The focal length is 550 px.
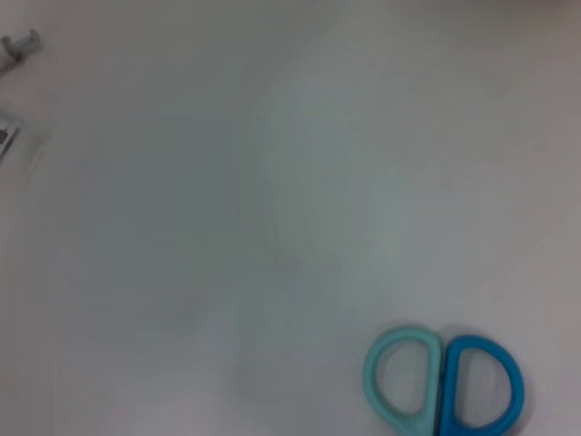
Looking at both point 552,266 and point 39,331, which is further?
point 39,331

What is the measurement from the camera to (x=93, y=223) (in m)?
0.221

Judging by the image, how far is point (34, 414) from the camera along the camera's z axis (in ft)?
0.700

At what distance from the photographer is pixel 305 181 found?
0.689 feet

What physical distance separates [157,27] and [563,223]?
0.174 m

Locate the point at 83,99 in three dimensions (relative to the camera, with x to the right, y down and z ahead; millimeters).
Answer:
(-88, -50, 230)

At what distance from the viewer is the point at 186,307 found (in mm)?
210

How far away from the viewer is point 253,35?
222 millimetres

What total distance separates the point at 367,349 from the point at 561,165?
0.095m

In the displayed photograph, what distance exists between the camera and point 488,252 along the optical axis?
19.6 cm

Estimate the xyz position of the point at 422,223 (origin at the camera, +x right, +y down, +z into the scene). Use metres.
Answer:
(0.046, 0.002, 0.201)

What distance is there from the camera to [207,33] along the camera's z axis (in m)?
0.225

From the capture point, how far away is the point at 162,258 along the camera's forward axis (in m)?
0.215

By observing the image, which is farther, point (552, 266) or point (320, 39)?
point (320, 39)

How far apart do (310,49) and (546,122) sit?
0.301 ft

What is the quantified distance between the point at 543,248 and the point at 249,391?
4.59 inches

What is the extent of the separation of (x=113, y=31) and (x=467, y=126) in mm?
149

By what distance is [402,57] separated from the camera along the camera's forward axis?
0.692 ft

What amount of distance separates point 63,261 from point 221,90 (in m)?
0.093

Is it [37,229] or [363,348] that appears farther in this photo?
[37,229]

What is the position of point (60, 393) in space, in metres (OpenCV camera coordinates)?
(-0.091, 0.067, 0.213)
